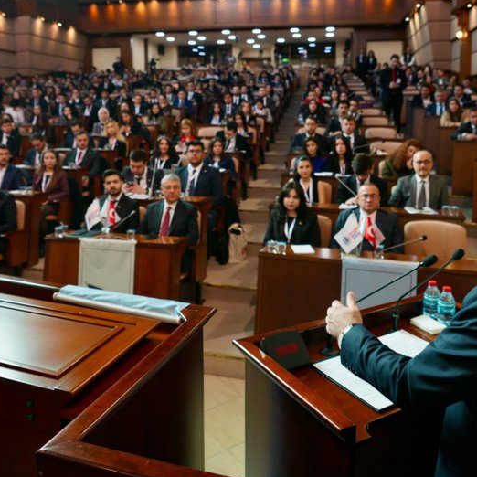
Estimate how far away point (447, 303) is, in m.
1.918
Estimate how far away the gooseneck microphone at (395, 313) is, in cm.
185.9
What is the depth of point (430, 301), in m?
2.004
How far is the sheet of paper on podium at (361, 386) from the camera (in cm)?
159.8
